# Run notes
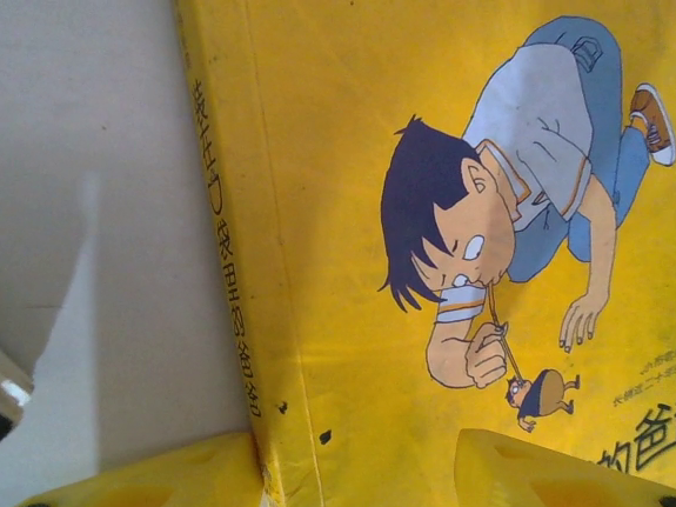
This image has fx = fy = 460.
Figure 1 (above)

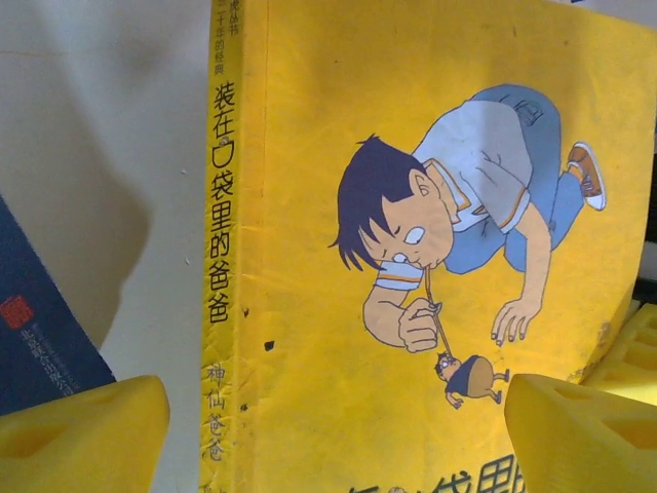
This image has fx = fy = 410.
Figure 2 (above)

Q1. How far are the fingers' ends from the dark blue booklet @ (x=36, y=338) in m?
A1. ~0.080 m

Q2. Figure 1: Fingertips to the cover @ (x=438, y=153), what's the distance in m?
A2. ~0.063 m

